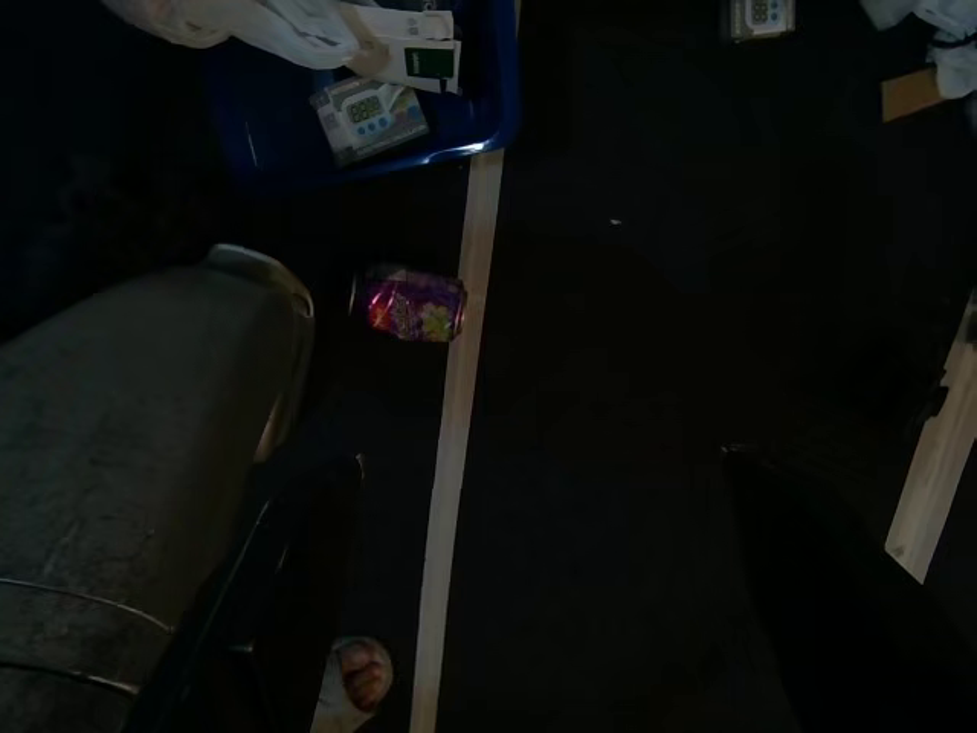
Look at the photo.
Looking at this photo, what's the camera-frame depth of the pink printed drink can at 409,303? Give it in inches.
19.4 in.
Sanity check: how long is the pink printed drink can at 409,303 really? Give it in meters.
0.089 m.
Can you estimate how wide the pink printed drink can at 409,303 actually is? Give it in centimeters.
5.8 cm.
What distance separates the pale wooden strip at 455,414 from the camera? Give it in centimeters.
56.7 cm.
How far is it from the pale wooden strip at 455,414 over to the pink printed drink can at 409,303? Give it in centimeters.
12.5 cm.
